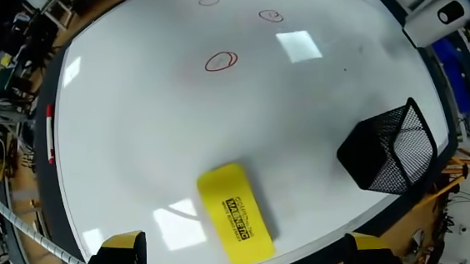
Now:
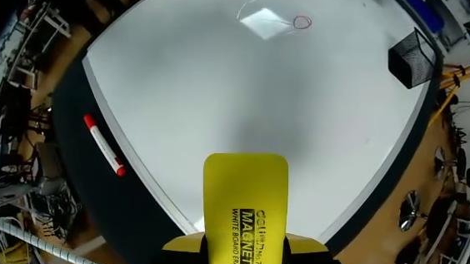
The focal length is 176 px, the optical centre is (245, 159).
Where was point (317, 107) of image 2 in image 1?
[168, 181]
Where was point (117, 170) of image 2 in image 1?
[49, 158]
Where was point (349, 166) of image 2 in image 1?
[187, 253]
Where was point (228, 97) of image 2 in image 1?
[106, 140]
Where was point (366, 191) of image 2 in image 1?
out of view
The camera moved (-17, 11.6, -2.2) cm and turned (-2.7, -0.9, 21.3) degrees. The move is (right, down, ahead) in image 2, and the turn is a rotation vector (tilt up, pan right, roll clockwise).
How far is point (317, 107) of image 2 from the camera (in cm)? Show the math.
Match in image 1: (168, 181)
Lens distortion: too large to triangulate
Depth by eye ≈ 21.6 cm
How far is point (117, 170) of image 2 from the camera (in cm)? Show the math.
Match in image 1: (49, 158)
Lens distortion: too large to triangulate
Depth by eye ≈ 20.5 cm
